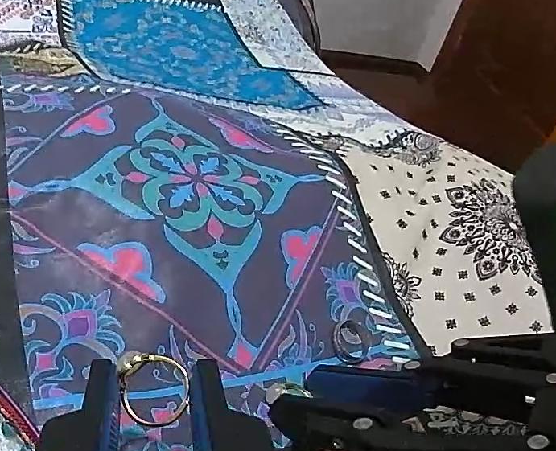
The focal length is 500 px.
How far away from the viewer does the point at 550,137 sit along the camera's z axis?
1.117m

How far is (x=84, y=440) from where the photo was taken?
0.261ft

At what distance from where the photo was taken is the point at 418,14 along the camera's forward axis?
2013 mm

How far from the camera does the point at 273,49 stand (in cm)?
61.8

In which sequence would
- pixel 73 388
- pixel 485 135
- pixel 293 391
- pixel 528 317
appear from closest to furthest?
pixel 73 388
pixel 293 391
pixel 528 317
pixel 485 135

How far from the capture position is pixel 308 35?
148.9 cm

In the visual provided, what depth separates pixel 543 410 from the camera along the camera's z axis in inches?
4.92

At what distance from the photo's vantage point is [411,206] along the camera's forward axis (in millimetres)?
323

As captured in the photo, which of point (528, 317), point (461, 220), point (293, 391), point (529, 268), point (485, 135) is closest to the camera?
point (293, 391)

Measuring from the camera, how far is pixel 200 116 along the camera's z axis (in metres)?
0.297

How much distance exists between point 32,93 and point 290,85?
13.74 inches

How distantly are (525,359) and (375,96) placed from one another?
1922mm

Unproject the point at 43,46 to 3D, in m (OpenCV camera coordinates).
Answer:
(-0.207, -0.171, 0.399)

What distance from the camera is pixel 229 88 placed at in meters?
0.477

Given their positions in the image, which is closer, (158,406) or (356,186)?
(158,406)

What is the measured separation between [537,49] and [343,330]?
6.149ft

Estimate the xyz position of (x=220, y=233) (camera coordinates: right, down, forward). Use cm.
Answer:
(-2.7, 0.4, 23.0)

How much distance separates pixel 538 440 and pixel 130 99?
266 millimetres

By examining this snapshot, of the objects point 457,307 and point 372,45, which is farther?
point 372,45

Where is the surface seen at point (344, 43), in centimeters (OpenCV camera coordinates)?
(30.3, -74.4, 195.2)

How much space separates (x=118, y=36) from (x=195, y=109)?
0.879 ft

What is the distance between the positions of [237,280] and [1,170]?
4.81 inches

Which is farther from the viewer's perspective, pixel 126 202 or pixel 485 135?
pixel 485 135
